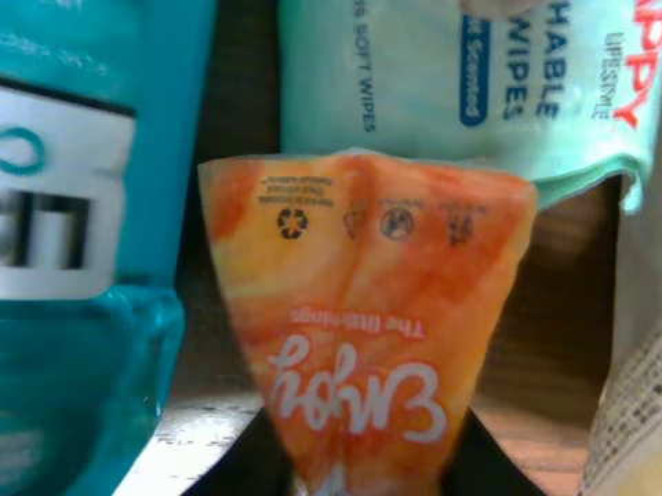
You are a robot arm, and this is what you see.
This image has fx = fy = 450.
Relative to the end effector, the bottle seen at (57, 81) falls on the left.
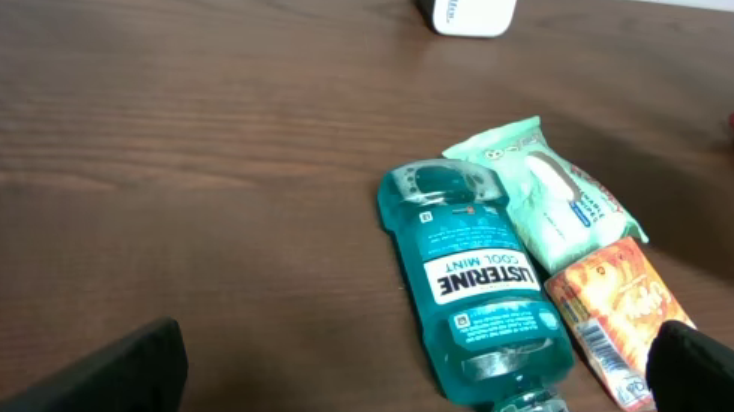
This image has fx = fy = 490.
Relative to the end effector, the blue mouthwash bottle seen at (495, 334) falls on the right.
